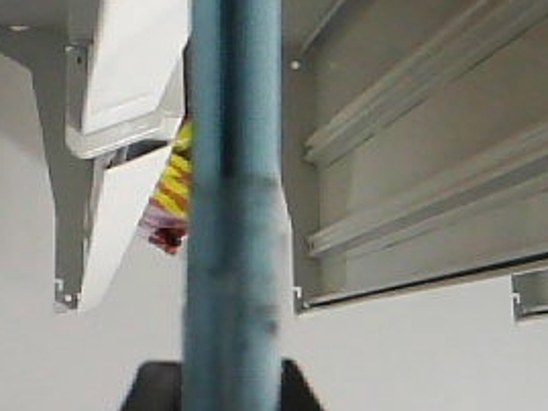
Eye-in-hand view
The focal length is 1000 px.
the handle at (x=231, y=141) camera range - 9.6 centimeters.
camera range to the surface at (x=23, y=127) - 139.0 centimeters.
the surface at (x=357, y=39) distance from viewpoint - 113.2 centimeters.
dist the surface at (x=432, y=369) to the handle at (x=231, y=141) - 137.1 centimeters.
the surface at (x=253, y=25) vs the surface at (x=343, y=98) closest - The surface at (x=253, y=25).
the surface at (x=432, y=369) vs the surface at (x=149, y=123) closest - The surface at (x=149, y=123).
